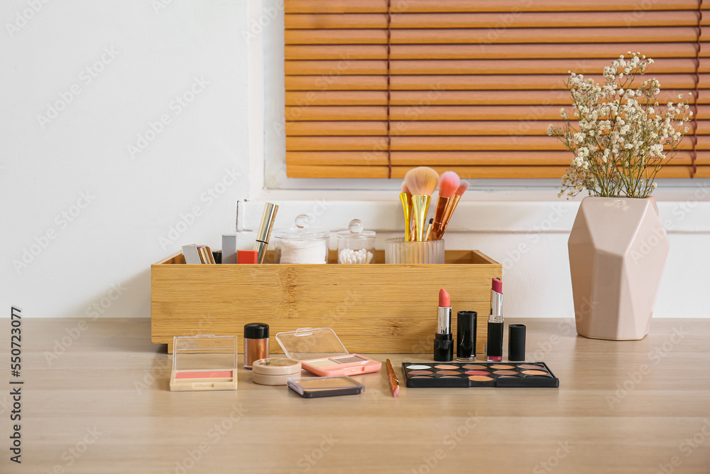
**Question:** From end to end, how long is the eyeshadow palette (centimetres)?
**Answer:** 14.8cm

**Question:** From end to end, how long is the bronzer compact at [324, 353] (centimetres)?
**Answer:** 11.0cm

**Question:** From end to end, how long is the faceted vase at [615, 266] (centimetres)?
**Answer:** 15.7cm

